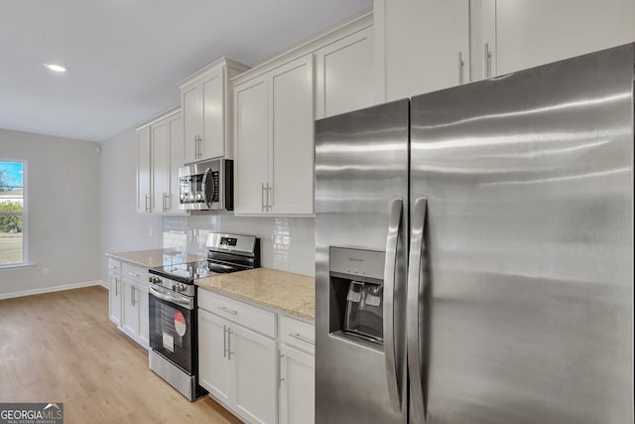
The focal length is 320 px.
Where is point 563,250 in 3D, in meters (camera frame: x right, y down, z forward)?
(0.61, 0.10, 0.80)

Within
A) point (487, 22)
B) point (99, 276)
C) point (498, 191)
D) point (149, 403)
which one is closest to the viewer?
point (498, 191)

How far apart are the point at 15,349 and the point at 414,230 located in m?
4.46

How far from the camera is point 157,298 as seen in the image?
2715mm

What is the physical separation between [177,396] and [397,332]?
2.22 meters

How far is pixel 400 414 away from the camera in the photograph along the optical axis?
1.09m

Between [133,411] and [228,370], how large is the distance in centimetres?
88

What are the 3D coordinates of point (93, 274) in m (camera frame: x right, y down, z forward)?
(-4.28, 1.20, 6.11)

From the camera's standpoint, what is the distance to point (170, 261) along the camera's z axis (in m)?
3.25

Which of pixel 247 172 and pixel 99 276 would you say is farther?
pixel 99 276

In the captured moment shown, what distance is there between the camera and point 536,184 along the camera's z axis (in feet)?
2.72

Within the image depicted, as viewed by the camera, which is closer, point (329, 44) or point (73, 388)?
point (329, 44)

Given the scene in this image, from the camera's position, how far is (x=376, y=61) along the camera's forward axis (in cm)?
153

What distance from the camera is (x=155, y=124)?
369 centimetres

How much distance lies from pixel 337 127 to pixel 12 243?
654 cm

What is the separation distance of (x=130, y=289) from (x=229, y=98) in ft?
7.53

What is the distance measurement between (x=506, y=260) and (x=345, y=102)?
1.30 meters

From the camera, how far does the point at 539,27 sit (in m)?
1.08

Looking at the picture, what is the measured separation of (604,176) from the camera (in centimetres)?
75

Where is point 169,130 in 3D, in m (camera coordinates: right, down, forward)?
(-1.62, -0.89, 3.49)

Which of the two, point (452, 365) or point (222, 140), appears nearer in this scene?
point (452, 365)

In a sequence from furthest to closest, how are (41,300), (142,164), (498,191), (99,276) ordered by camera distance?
(99,276) → (41,300) → (142,164) → (498,191)

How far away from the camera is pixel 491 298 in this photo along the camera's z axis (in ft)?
2.95
